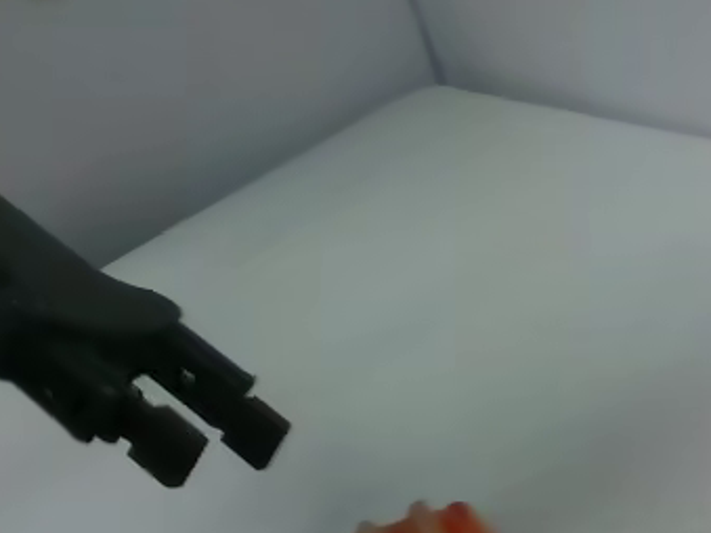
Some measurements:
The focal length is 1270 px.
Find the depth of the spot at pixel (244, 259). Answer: Looks like 84.4 centimeters.
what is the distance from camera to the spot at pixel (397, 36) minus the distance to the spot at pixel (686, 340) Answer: By about 44.6 centimeters.
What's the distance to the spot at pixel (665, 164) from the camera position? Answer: I'd say 71.7 centimeters.
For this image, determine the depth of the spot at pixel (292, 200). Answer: Maybe 90.3 centimeters.
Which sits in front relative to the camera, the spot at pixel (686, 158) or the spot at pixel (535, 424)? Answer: The spot at pixel (535, 424) is the nearer one.
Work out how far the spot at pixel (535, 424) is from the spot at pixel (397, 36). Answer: Straight line: 52.2 centimeters.
